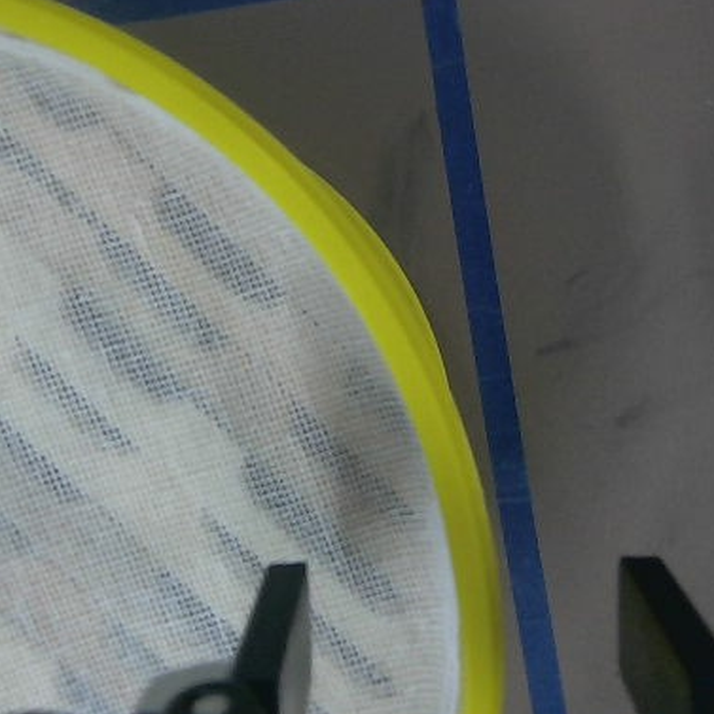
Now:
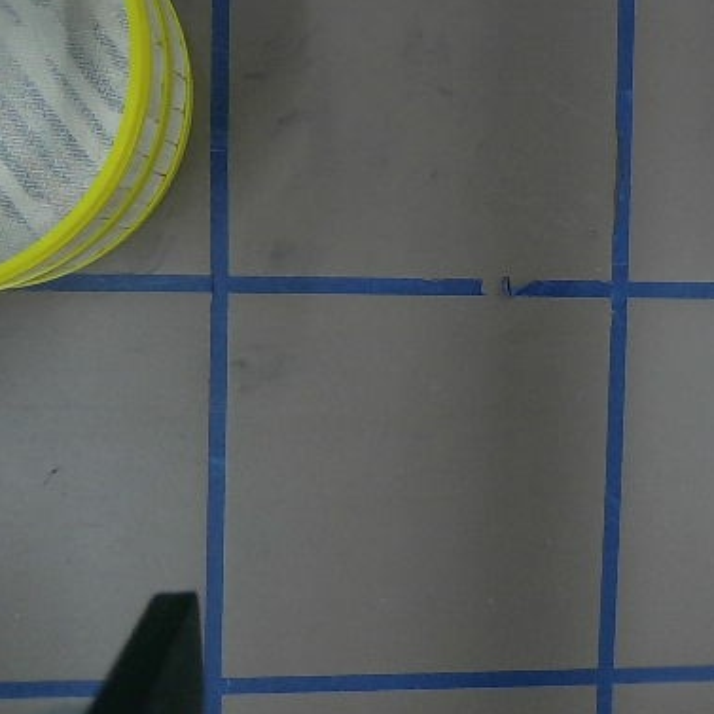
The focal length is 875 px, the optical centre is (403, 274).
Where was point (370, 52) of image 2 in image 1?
out of view
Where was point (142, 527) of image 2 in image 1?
out of view
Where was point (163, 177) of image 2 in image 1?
hidden
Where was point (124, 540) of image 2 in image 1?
out of view
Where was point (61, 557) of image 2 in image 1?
out of view
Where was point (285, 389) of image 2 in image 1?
out of view
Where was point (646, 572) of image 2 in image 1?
out of view
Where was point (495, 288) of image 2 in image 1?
out of view
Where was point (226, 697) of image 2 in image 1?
out of view
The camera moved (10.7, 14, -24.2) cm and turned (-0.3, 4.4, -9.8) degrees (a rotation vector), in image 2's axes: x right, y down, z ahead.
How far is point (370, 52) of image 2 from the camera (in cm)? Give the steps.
Match in image 1: out of view, so can't triangulate
Depth: about 50.9 cm
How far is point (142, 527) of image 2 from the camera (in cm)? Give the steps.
Match in image 1: out of view, so can't triangulate
Depth: about 51.2 cm
